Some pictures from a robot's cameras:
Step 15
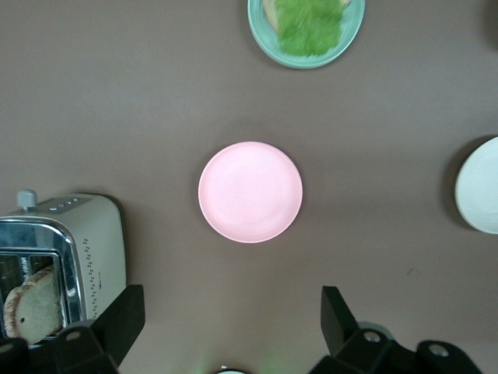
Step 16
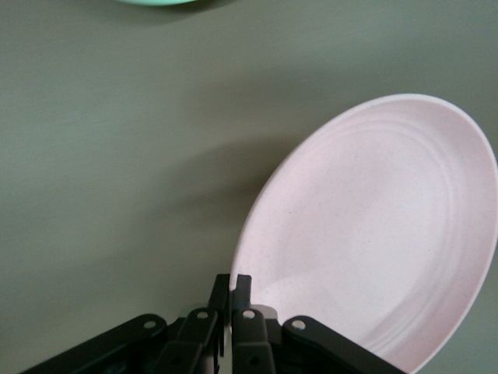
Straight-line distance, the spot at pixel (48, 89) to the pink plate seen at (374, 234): 260 millimeters.
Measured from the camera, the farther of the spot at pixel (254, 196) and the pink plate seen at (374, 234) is the spot at pixel (254, 196).
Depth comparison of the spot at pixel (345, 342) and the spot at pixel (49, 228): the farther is the spot at pixel (49, 228).
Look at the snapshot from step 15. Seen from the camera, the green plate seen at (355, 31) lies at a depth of 525 millimeters.
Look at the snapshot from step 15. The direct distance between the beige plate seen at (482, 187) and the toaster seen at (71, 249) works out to 742 millimeters.
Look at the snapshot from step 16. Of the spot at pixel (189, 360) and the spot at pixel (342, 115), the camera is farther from the spot at pixel (342, 115).
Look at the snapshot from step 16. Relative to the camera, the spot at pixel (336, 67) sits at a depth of 261 millimeters.
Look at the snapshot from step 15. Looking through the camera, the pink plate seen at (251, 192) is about 600 millimeters away.
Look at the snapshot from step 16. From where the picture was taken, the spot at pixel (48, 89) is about 227 millimeters away.
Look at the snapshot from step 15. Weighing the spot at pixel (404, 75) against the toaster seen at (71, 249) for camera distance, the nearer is the toaster seen at (71, 249).
